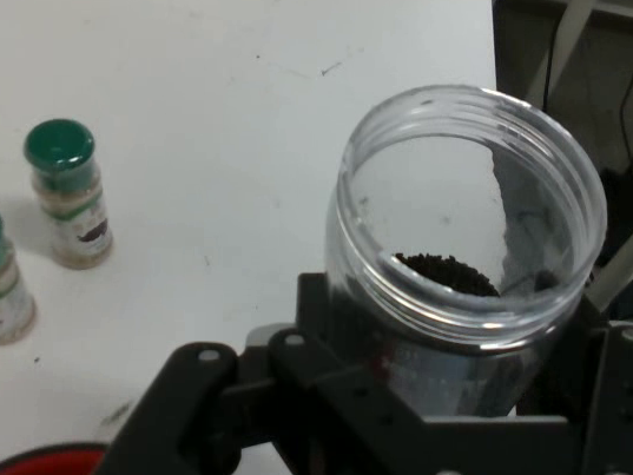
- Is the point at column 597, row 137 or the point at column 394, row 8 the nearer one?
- the point at column 394, row 8
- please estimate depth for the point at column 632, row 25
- 151.6 cm
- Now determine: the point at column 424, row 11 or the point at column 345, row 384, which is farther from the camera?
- the point at column 424, row 11
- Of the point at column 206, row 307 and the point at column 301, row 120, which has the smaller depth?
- the point at column 206, row 307
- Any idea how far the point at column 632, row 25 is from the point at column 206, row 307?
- 138.1 cm
